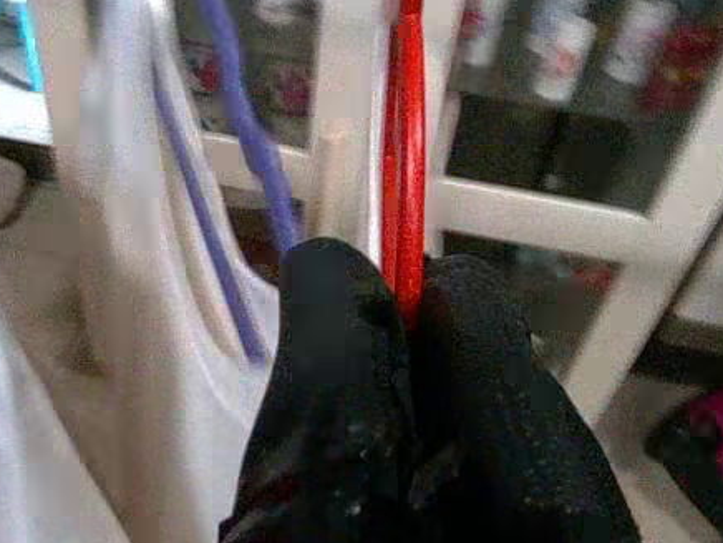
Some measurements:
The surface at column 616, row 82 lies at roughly 66.4 cm from the camera.
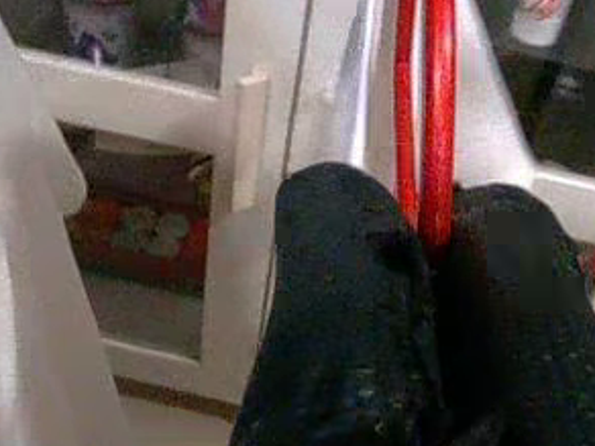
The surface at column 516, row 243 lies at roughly 8.2 cm from the camera.
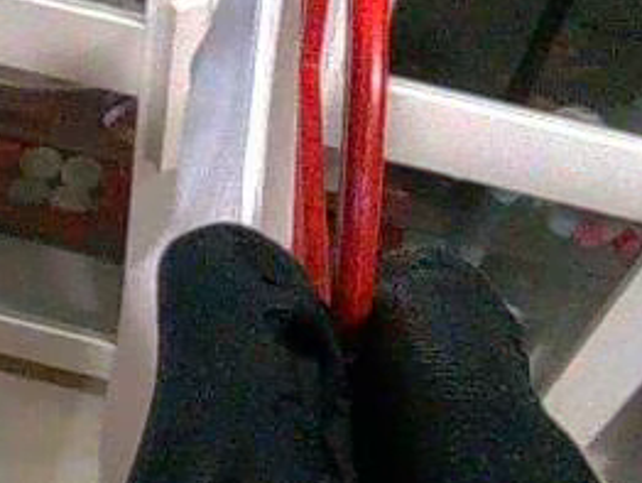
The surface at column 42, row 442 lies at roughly 93.0 cm from the camera.
